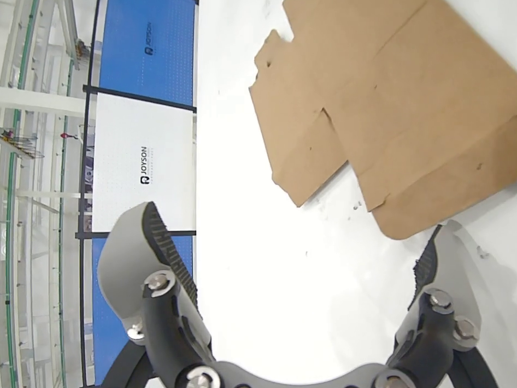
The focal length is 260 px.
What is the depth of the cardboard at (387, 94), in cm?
15.7
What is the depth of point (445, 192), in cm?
11.3
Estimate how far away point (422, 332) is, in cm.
7.6
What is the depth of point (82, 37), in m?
4.257
